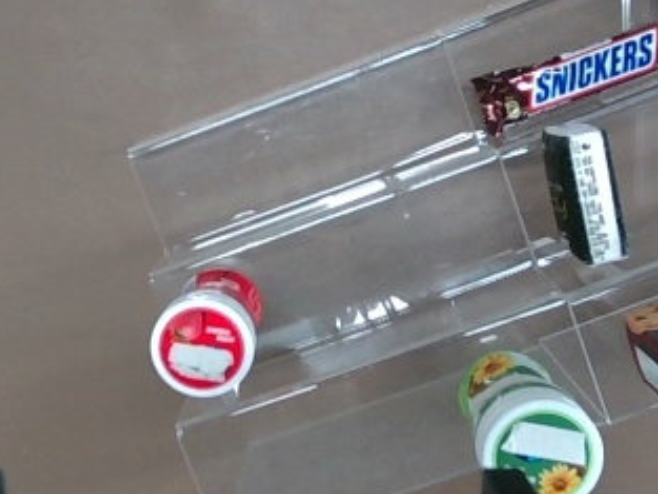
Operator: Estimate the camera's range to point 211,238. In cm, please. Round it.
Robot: 58cm
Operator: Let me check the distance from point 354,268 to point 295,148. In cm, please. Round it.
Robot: 9cm
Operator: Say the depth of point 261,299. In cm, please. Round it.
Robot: 55cm
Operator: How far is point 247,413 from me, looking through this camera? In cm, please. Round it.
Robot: 59cm
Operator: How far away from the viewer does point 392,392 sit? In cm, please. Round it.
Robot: 61cm
